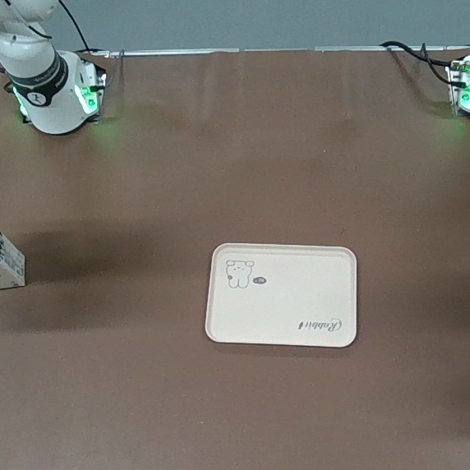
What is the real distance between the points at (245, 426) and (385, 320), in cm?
35.4
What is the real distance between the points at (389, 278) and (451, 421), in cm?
31.1
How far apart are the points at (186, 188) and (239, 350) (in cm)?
40.1
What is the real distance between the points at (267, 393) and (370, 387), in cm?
20.1
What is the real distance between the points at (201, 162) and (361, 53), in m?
0.494
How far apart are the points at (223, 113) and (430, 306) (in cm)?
65.8
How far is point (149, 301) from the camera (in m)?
1.135
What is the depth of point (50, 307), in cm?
113.3
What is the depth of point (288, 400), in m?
1.056
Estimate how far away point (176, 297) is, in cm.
113.5
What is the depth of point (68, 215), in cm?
121.0
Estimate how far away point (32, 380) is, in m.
1.082
